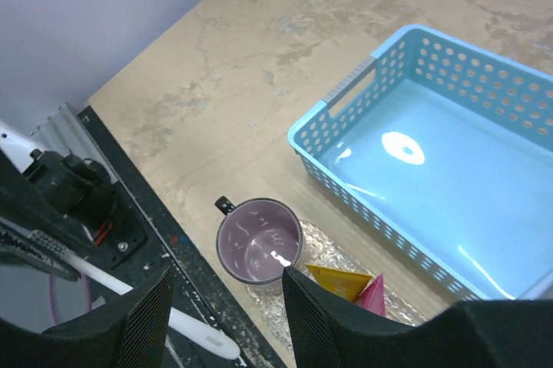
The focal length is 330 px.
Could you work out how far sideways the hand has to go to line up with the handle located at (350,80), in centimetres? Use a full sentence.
Compared with the fingertips, the handle located at (350,80) sits off to the side by 14.1 centimetres right.
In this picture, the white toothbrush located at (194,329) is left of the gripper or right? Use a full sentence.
From the hand's current position, the white toothbrush located at (194,329) is to the left.
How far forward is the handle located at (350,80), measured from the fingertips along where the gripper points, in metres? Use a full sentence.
For the fingertips to be even with the handle located at (350,80), the arm must advance 0.281 metres.
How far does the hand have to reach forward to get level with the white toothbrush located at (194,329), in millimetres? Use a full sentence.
The axial distance from the jaws to the white toothbrush located at (194,329) is 28 millimetres.
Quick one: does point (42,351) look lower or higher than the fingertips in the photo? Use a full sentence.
Point (42,351) is lower in the photo.
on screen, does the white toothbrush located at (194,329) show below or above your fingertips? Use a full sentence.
In the photo, the white toothbrush located at (194,329) is below the fingertips.
